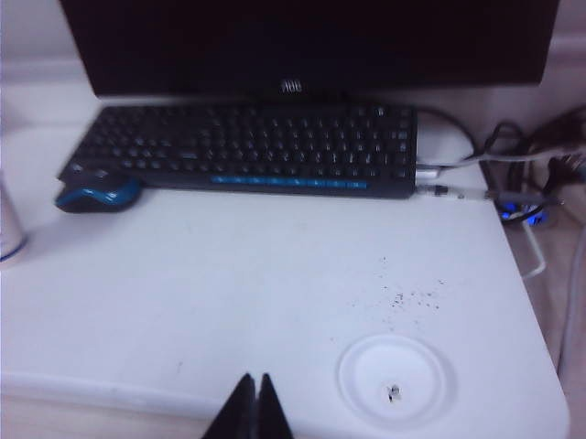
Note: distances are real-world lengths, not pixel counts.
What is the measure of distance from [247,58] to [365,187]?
0.679 ft

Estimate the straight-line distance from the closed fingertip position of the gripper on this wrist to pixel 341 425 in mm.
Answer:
190

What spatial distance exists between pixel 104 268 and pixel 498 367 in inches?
13.46

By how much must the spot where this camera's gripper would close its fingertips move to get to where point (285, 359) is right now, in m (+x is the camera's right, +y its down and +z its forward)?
(0.000, 0.064, 0.203)

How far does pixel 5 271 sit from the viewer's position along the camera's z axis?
40.5cm

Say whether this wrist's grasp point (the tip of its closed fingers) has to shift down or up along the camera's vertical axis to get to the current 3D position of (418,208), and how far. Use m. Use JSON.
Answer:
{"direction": "up", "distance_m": 0.048}

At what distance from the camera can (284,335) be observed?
12.44 inches

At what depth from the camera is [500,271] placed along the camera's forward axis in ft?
1.152

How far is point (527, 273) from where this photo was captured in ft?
1.278

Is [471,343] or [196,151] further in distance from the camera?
[196,151]

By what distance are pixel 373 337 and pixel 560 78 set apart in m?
0.449

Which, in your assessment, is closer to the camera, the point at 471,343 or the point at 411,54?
the point at 471,343

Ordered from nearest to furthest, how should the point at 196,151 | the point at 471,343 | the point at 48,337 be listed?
the point at 471,343, the point at 48,337, the point at 196,151

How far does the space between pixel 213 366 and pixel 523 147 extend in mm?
476

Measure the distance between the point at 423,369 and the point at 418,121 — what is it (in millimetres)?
400

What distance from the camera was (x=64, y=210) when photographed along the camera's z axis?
1.578 feet

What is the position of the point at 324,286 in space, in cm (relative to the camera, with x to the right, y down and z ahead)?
(2.2, 5.8, 35.4)

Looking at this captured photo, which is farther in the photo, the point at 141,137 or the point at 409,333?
the point at 141,137

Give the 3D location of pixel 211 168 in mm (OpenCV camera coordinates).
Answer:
(-103, -59, 493)

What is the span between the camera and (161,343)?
32.0cm

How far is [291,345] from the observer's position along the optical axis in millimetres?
308

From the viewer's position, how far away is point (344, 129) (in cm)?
49.8

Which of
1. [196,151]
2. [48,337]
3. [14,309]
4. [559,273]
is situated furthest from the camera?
[196,151]

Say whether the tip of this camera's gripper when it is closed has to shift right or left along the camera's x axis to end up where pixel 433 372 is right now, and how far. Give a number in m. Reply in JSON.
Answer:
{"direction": "right", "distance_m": 0.099}

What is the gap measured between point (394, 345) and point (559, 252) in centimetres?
26.2

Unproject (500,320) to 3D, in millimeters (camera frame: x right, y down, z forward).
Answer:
(150, 76, 310)

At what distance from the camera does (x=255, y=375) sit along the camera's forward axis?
11.41 inches
